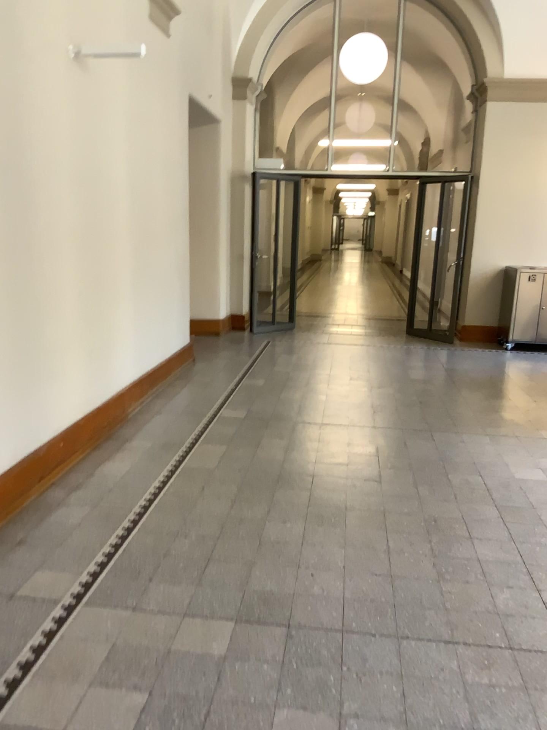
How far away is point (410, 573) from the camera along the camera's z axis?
2.63 m

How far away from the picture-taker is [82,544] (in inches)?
109

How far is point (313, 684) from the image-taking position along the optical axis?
6.48 ft

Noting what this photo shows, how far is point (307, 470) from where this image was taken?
145 inches

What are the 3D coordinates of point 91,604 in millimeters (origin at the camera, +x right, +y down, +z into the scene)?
(-710, 968, 2371)

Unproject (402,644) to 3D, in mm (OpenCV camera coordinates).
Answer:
(465, 1033, 2178)

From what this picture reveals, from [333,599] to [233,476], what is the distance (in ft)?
4.17

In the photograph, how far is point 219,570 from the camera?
262 cm

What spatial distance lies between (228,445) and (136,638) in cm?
196

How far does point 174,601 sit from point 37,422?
1.41 m

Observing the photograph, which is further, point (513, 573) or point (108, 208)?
point (108, 208)

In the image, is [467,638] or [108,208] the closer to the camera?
[467,638]

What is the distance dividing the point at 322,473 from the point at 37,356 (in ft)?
5.79

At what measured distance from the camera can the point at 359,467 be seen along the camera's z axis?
12.3 ft

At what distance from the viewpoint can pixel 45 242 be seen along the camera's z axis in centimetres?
328

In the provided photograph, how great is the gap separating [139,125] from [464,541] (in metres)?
3.77

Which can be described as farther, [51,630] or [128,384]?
[128,384]

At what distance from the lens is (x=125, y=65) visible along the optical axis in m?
4.33

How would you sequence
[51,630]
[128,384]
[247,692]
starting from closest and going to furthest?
[247,692], [51,630], [128,384]

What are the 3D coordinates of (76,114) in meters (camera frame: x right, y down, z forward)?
(-1.16, -1.44, 3.59)

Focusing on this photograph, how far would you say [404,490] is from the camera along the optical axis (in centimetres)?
345

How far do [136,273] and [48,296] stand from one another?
4.81ft

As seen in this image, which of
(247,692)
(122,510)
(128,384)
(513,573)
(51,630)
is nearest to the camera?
(247,692)
